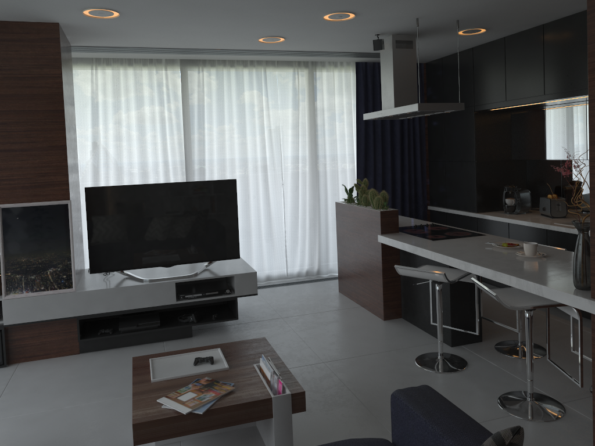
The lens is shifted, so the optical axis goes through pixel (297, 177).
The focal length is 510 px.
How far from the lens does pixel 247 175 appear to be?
19.1 ft

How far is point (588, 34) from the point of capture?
2342mm

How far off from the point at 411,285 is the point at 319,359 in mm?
1099

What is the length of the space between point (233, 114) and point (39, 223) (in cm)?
253

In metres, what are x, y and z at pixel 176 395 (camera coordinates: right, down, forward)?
(-0.58, 1.05, 2.47)

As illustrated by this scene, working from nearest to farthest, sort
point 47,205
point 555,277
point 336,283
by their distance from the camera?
point 555,277
point 47,205
point 336,283

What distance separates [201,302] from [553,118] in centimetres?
382

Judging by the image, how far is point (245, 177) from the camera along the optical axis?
581 cm

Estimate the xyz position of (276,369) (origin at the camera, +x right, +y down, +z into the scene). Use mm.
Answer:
(-110, 995, 2653)

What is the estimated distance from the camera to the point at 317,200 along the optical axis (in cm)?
611

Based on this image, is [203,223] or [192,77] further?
[192,77]

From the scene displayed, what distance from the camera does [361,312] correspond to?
473cm

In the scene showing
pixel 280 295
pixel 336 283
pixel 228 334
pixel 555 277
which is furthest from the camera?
pixel 336 283

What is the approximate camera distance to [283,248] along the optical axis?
602cm

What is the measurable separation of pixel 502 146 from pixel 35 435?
196 inches

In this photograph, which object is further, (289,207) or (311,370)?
(289,207)

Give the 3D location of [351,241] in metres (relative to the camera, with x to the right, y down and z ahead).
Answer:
(0.54, 0.63, 5.06)

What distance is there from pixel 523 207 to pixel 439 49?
189 centimetres

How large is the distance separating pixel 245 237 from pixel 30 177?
2.55 metres

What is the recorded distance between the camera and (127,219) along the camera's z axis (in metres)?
4.21

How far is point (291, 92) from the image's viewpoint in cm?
602

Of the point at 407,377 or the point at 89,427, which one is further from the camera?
the point at 407,377

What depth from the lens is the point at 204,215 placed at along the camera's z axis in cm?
440
